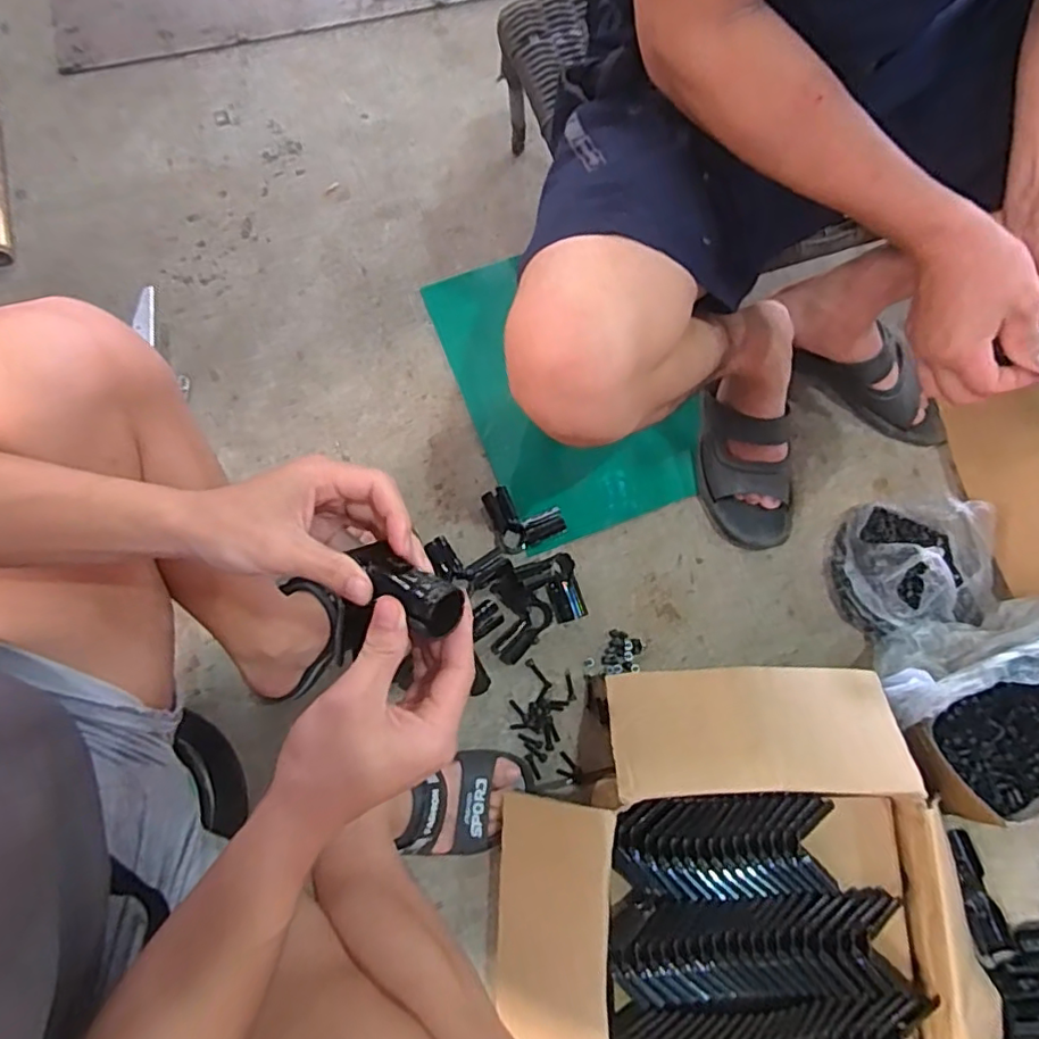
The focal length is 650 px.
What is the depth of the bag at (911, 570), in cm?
76.9
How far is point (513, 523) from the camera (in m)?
0.801
